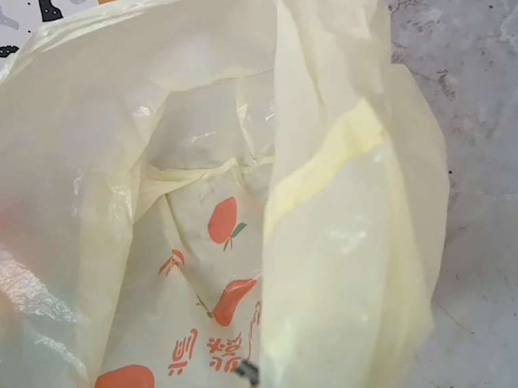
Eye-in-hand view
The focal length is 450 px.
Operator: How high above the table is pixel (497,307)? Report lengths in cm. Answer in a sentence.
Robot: Measured up from the table, pixel (497,307) is at 0.0 centimetres.
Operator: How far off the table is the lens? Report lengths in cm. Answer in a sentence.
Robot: The camera is 33.9 centimetres above the table.
